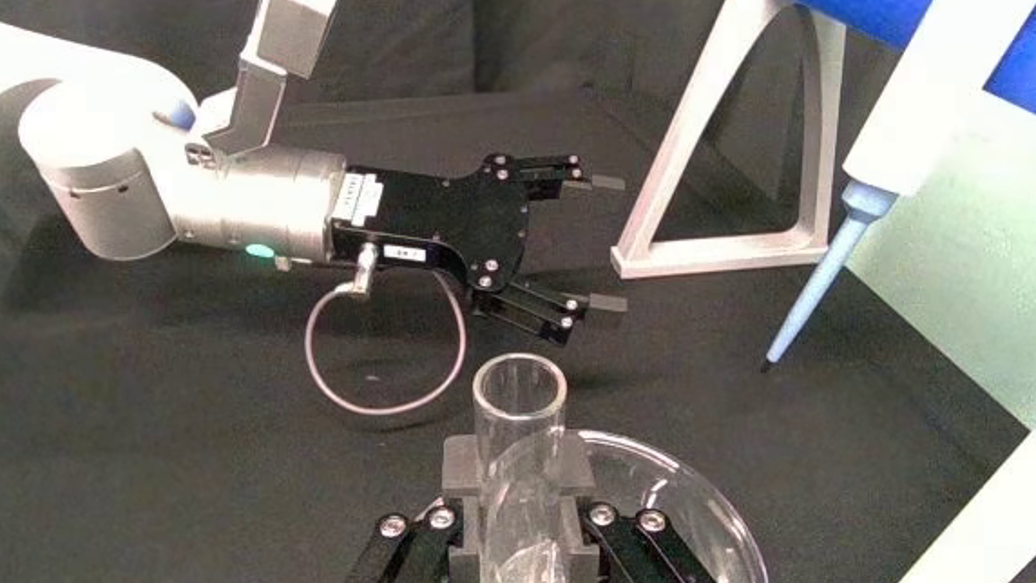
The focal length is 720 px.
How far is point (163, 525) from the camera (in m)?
0.34
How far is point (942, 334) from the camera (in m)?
0.80
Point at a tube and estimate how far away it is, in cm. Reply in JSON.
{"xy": [520, 390], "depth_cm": 14.9}
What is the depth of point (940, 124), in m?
0.27
